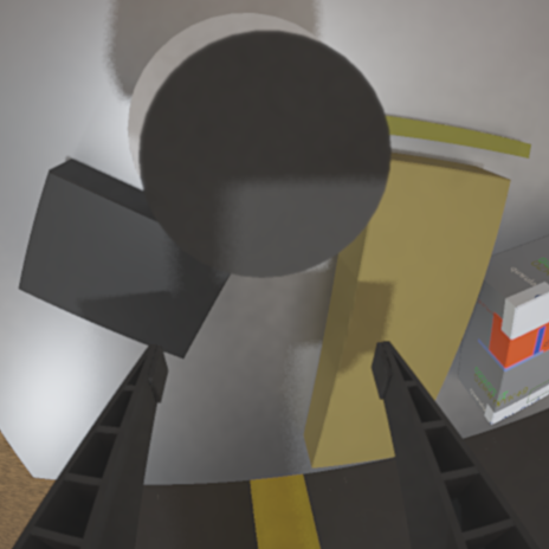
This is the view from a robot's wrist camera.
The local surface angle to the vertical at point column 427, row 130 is 90°.
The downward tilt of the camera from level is 62°.
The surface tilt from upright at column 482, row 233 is 90°.
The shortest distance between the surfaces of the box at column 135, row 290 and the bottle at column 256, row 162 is 2.6 cm.
